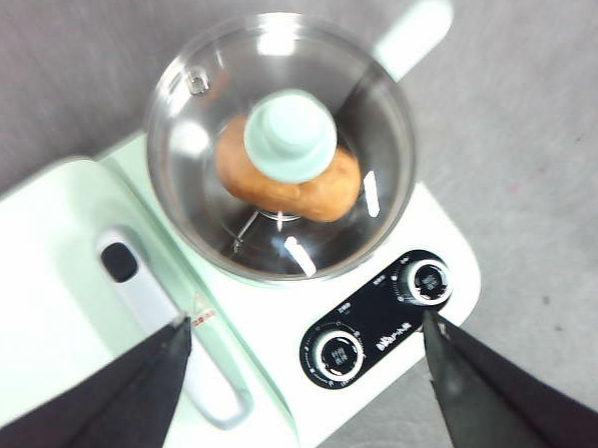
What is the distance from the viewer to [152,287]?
0.841 feet

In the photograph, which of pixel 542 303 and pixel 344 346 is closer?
pixel 344 346

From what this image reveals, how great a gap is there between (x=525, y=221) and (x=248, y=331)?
0.905 ft

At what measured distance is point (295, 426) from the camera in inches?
11.85

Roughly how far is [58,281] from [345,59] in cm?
22.5

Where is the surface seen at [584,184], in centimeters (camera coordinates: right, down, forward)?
(27.3, -3.8, 43.2)

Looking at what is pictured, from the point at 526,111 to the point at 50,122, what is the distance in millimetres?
436

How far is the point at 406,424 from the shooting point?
0.381 metres

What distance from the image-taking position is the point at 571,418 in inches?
2.87

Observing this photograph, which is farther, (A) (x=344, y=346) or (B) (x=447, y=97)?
(B) (x=447, y=97)

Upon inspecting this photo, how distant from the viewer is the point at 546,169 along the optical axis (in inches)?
16.99

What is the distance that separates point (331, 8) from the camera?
438mm

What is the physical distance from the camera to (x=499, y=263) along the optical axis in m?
0.412

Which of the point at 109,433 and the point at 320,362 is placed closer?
the point at 109,433

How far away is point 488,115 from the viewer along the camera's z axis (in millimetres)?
435

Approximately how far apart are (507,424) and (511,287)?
365mm

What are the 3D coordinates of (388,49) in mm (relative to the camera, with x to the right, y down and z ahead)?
(60, -117, 304)
